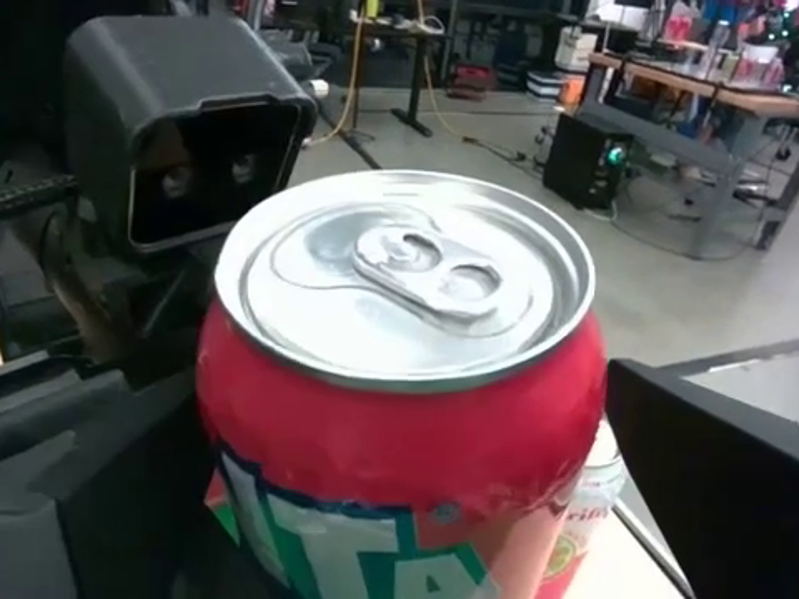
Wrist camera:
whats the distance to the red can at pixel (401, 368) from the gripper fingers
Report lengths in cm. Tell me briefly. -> Distance from the claw tips to the red can at pixel (401, 368) is estimated at 4.7cm.
